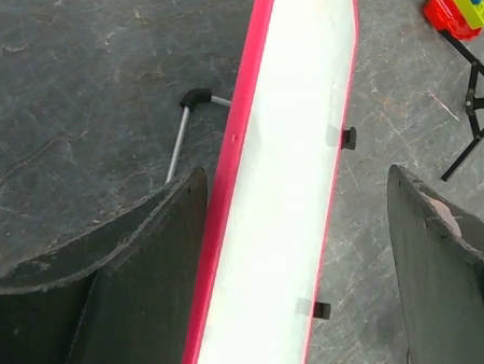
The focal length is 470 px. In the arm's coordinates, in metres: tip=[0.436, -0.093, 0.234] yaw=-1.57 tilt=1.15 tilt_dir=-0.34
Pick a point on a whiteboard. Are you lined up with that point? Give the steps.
Whiteboard: pixel (258, 275)
Going straight down, the gripper lands at: (257, 178)
Gap right in the picture ≈ 0.016 m
Gap up in the picture ≈ -0.039 m
Picture right, in the arm's axes = (cos(yaw), sin(yaw)) = (cos(-1.57), sin(-1.57)) = (0.001, -1.000)
Picture up, in the arm's axes = (-sin(yaw), cos(yaw)) = (1.000, 0.001)
Move = gap right * picture right + gap up * picture up = 0.016 * (0.001, -1.000) + (-0.039) * (1.000, 0.001) = (-0.039, -0.016) m
Target = tip + move = (0.436, -0.093) + (-0.039, -0.016) = (0.397, -0.109) m
Length of the move = sqrt((-0.039)^2 + (-0.016)^2) = 0.042 m
Lined up (within 0.02 m)? 0.042 >= 0.02, so no
